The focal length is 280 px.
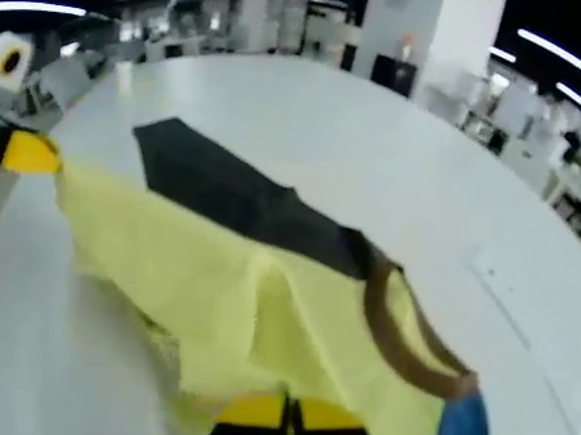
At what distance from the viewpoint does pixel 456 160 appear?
0.532 m

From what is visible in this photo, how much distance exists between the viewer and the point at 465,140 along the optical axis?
70.7cm

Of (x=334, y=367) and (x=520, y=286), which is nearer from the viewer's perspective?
(x=334, y=367)

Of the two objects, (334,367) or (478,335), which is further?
(478,335)

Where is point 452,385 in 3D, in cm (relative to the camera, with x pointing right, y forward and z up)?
(12.2, 15.1, -11.7)

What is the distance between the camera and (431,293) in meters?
0.229

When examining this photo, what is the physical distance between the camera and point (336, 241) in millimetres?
256

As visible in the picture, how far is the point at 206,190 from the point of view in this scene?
0.296 metres

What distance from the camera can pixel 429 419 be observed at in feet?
0.440

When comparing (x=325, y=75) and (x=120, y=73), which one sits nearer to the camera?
(x=120, y=73)

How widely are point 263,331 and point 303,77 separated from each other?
0.949m

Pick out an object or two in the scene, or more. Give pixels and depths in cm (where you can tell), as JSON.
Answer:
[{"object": "brown collar", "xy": [395, 336], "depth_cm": 18.1}, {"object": "yellow garment", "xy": [209, 282]}]

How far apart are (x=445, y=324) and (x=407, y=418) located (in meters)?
0.098

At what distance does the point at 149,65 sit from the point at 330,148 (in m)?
1.167

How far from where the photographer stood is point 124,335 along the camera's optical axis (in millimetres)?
158

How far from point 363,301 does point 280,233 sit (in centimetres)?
9.6

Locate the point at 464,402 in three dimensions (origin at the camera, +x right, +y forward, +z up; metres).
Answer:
(0.131, 0.141, -0.129)

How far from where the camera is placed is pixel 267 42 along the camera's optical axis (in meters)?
4.702
